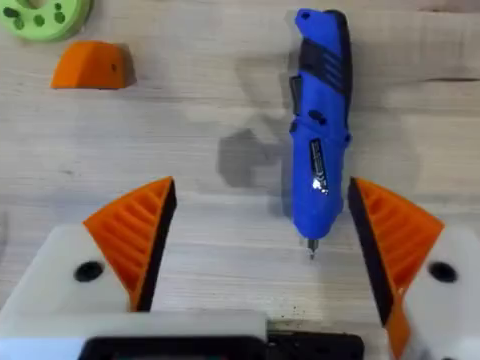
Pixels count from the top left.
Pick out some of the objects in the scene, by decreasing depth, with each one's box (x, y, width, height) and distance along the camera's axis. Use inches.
- blue electric screwdriver: [290, 9, 62, 250]; 12.2 in
- orange plastic part: [51, 41, 75, 48]; 10.9 in

